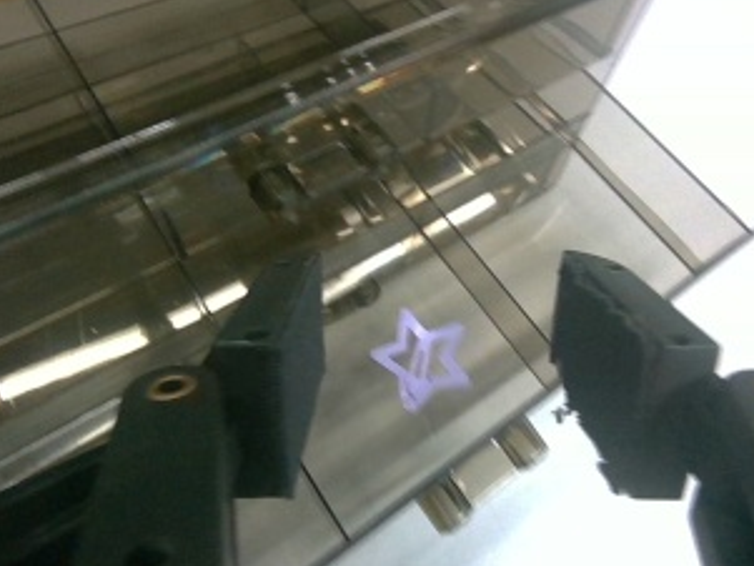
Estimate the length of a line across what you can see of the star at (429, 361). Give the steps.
True span ≈ 3.3 cm
Edge pixels: (399, 314), (448, 389)
Span in the image = √((448 − 399)² + (389 − 314)²) = 90 px
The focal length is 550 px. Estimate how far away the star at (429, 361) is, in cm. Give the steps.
Depth = focal length × true span / span in the image = 550 × 3.3 / 90 = 20.2 cm
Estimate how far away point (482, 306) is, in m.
0.209
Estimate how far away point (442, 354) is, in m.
0.199
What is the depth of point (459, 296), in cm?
21.1
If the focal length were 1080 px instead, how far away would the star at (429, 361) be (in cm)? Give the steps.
Depth = focal length × true span / span in the image = 1080 × 3.3 / 90 = 39.6 cm
